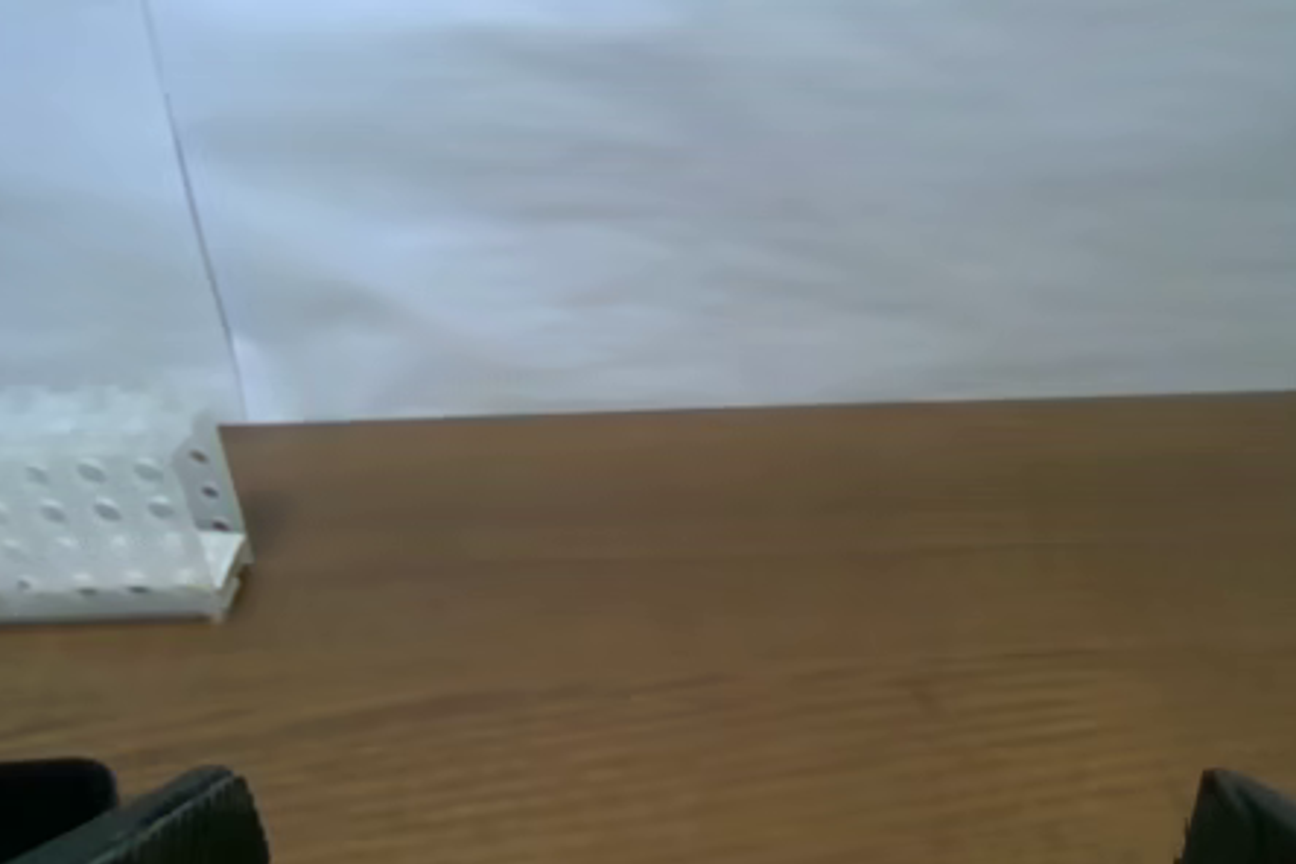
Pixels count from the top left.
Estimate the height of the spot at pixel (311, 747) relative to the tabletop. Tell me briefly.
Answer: It's 0.0 centimetres up.
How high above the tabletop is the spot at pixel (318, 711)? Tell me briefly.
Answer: It's 0.0 centimetres up.
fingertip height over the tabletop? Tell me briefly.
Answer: I'd estimate 20.2 centimetres.
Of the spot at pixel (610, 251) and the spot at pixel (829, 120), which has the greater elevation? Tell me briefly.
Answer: It's the spot at pixel (829, 120).
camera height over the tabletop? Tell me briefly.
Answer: The camera is at 28.0 centimetres.
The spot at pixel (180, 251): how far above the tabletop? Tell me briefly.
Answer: Its height is 10.9 centimetres.
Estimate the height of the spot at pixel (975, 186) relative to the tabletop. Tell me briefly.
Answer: Its height is 14.4 centimetres.
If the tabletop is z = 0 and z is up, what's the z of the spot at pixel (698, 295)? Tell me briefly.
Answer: Its height is 7.7 centimetres.
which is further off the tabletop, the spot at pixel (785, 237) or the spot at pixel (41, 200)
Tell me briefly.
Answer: The spot at pixel (41, 200) is higher.
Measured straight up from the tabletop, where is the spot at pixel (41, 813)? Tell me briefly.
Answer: It's 2.7 centimetres up.
